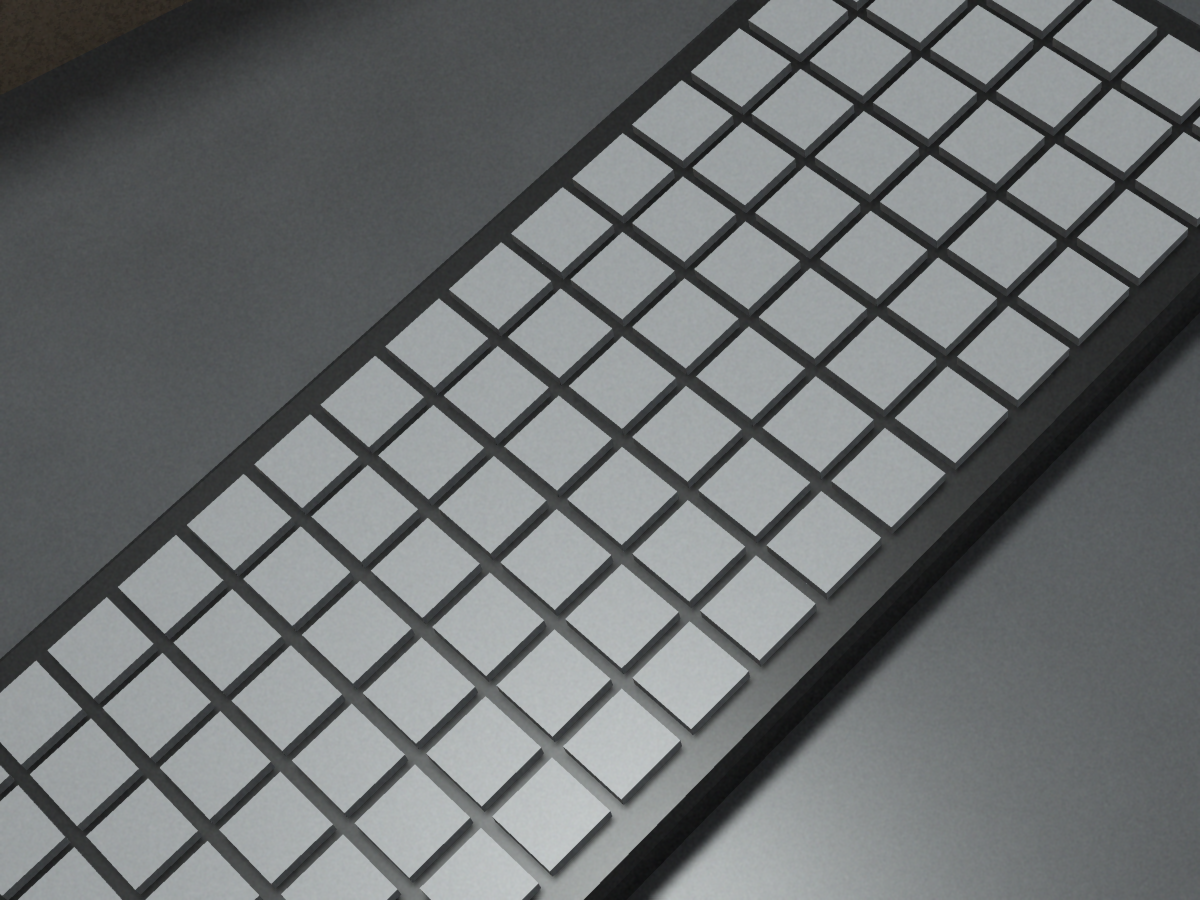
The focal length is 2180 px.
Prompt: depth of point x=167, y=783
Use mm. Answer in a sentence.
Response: The camera depth at point x=167, y=783 is 431 mm.

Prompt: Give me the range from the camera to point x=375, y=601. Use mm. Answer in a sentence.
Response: The distance from the camera to point x=375, y=601 is 440 mm.

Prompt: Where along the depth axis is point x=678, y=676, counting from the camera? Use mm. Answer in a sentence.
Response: Looking through the camera, point x=678, y=676 is about 422 mm away.

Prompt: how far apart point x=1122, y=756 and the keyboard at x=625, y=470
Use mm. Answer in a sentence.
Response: The distance of point x=1122, y=756 from the keyboard at x=625, y=470 is about 113 mm.

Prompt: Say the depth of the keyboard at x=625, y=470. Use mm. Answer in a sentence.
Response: The camera is separated from the keyboard at x=625, y=470 by 446 mm.

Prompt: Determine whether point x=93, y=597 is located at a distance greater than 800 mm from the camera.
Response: No

